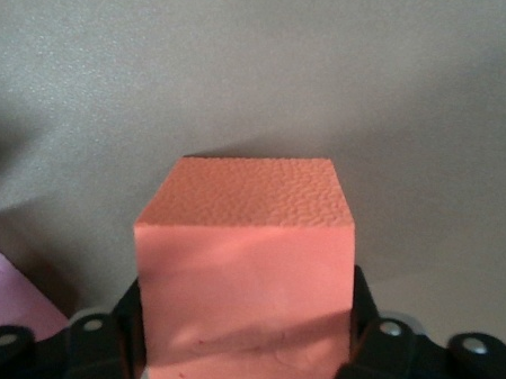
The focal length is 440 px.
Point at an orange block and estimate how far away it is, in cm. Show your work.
Location: (246, 240)
Opposite edges: (139, 277), (352, 277)
Span in pixels = 352 − 139 = 213 px
Physical span ≈ 5.8 cm
Depth = focal length × physical span ÷ span in pixels = 440 × 5.8 ÷ 213 = 12.0 cm
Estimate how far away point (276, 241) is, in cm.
11.5
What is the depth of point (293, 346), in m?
0.122
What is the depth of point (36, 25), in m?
0.159
